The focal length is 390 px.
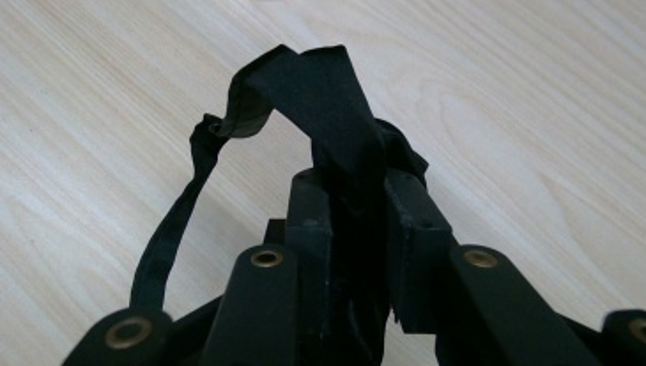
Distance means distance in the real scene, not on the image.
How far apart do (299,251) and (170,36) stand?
0.182 meters

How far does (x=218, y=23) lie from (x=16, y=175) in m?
0.130

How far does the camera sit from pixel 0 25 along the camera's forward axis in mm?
204

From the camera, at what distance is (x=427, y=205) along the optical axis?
8.2 cm

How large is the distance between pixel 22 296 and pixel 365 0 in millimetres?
235

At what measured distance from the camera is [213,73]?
0.207 meters

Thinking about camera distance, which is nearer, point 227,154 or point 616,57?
point 227,154

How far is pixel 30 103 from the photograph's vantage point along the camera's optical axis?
7.76 inches

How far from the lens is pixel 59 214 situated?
188 millimetres

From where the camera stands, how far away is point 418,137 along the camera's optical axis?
0.209 m

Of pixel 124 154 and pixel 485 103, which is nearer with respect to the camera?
pixel 124 154

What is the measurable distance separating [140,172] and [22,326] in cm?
8.8

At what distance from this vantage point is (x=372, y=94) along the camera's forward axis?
0.695 feet

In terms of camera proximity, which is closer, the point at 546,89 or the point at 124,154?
the point at 124,154

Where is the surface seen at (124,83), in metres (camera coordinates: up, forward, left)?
(0.053, 0.203, 0.106)

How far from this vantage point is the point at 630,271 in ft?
0.677

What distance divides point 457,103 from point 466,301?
0.568ft

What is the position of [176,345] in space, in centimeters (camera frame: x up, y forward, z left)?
(-2.6, 6.0, 2.3)

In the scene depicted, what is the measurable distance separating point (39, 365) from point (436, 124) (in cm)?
22.8

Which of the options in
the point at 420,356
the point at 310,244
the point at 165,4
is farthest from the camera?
the point at 165,4

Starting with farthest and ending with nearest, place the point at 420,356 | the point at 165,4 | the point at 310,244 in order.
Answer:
the point at 165,4
the point at 420,356
the point at 310,244

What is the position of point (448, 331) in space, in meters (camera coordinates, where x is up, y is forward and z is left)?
(-0.028, 0.072, -0.023)

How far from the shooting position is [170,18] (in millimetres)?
211
